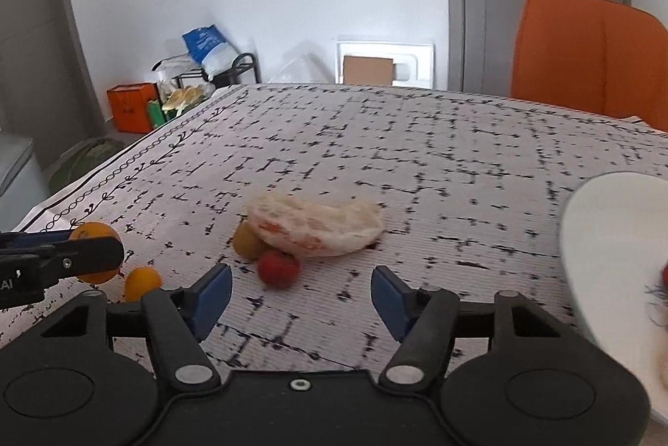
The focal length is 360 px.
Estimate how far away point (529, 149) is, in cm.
27.2
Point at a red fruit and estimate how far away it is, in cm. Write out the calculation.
Pixel: (278, 268)
Edge pixels: (257, 263), (297, 277)
Size in pixels = √((297 − 257)² + (277 − 263)²) = 42 px
Physical size ≈ 2.2 cm
Depth = focal length × physical size ÷ size in pixels = 360 × 2.2 ÷ 42 = 18.9 cm
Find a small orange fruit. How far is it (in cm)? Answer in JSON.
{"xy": [141, 281], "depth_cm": 17.9}
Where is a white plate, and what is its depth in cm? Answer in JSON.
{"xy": [598, 261], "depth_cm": 15.2}
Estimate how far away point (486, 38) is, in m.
1.257
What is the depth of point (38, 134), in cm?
196.5
